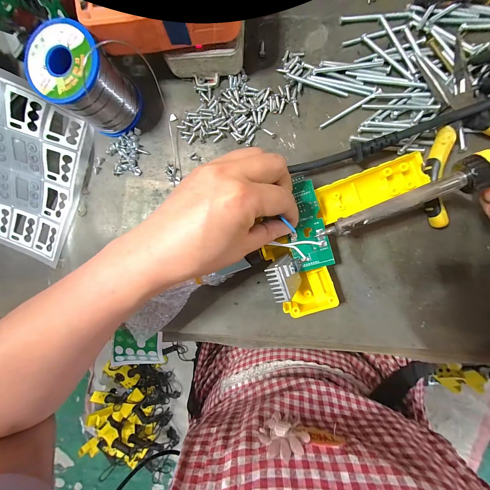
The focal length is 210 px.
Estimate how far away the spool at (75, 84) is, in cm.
20.5
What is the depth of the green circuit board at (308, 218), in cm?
18.8
